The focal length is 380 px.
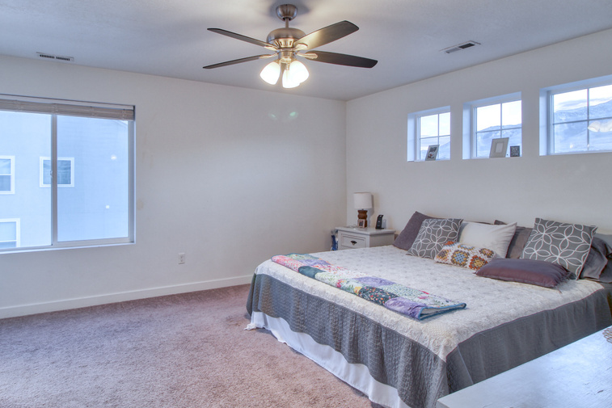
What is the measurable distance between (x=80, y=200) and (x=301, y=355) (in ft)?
8.97

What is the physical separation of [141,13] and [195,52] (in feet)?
2.67

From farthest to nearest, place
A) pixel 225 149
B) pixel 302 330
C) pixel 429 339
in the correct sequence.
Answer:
1. pixel 225 149
2. pixel 302 330
3. pixel 429 339

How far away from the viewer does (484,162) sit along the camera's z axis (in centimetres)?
394

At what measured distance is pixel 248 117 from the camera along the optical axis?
4.72 m

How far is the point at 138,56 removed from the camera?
341cm

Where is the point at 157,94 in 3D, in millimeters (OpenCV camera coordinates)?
(-1651, -1217, 4073)

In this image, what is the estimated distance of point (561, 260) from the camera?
3.07 metres

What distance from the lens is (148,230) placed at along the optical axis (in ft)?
13.5

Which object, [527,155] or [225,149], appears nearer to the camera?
[527,155]

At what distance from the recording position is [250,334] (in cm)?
327

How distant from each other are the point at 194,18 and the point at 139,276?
2.78 meters

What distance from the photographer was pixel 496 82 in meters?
3.75

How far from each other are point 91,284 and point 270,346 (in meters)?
2.09

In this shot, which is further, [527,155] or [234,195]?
[234,195]

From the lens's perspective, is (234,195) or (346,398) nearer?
(346,398)

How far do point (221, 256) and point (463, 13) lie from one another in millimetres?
3483

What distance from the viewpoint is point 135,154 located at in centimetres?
399

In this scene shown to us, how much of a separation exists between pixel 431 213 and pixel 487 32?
2.04 meters

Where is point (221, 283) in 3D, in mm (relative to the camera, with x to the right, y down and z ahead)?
(-1033, 941, 4616)

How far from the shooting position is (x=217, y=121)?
4496mm

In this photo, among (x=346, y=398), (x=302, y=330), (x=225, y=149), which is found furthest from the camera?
(x=225, y=149)

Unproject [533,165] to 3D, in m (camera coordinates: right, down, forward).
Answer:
(2.01, -0.36, 3.56)
